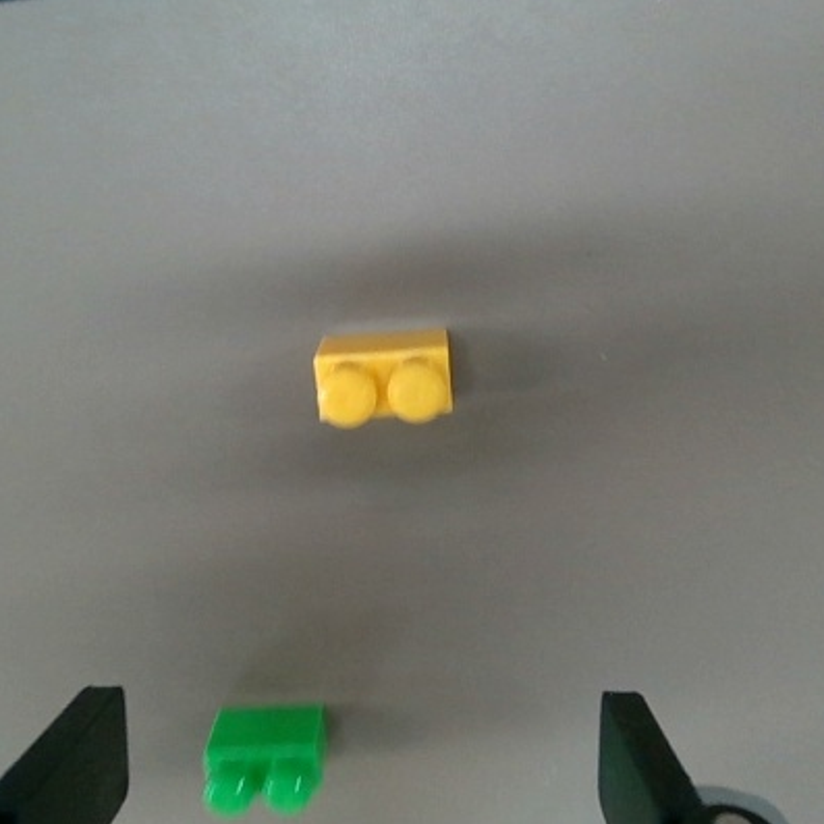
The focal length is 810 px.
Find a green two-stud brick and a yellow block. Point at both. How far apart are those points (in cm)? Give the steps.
Green two-stud brick: pixel (266, 750), depth: about 44.8 cm
Yellow block: pixel (366, 374), depth: about 36.4 cm
Gap in the image plane: about 21.5 cm
Depth gap = 44.8 - 36.4 = 8.4 cm
Total distance = sqrt(gap in the image plane^2 + depth gap^2) = sqrt(21.5^2 + 8.4^2) = 23.1 cm
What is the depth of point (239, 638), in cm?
45.8
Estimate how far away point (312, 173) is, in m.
0.375
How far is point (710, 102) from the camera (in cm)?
36.8
